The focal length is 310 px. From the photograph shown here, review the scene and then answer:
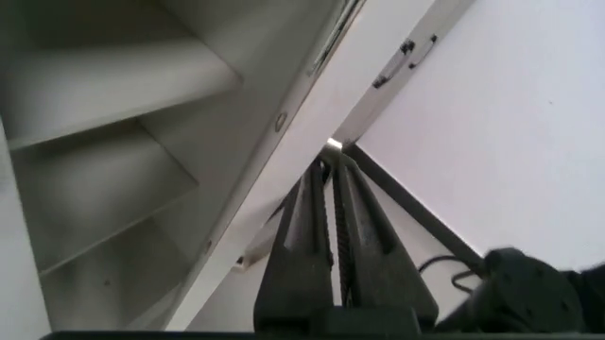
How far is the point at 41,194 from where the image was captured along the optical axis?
0.438 m

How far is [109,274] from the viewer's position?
23.76 inches

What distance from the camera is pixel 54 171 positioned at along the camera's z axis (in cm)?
46.3

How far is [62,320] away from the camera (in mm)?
527

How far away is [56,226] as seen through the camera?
0.427 metres

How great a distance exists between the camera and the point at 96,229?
0.449 m

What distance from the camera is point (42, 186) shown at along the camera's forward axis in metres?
0.444

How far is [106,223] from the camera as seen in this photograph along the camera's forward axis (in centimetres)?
45.9
